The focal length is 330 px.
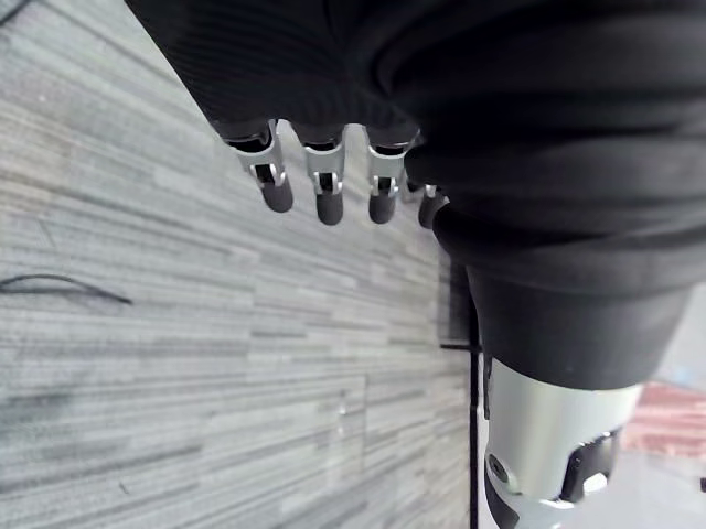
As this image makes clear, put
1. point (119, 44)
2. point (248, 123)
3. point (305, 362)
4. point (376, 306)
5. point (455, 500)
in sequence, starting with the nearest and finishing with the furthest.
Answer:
point (248, 123)
point (119, 44)
point (305, 362)
point (376, 306)
point (455, 500)

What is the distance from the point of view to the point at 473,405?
1.767 m

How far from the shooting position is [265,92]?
8.2 cm

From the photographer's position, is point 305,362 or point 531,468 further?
point 305,362

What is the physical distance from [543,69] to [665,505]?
6.386 ft

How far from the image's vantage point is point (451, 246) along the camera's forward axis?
0.063 m

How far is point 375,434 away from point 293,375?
0.435 m

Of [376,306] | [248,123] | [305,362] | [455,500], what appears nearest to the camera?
[248,123]

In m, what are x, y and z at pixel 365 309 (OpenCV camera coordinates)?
(0.016, 0.114, 1.097)

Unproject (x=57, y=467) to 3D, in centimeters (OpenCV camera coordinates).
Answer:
(-44.4, 28.4, 48.5)

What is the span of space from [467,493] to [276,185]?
1.978 meters

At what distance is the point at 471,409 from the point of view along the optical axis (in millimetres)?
1767

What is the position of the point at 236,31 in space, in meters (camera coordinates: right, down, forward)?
(-0.024, -0.046, 0.063)

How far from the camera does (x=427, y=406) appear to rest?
55.28 inches

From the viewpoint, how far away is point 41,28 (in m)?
0.491

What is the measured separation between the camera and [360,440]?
1035 millimetres

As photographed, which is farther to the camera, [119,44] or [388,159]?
[119,44]

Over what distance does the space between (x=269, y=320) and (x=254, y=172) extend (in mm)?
686

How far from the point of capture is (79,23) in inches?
20.98

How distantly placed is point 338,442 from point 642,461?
131.5 centimetres

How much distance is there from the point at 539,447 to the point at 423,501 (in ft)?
5.034

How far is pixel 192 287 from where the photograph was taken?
657mm

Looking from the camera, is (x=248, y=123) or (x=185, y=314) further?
(x=185, y=314)
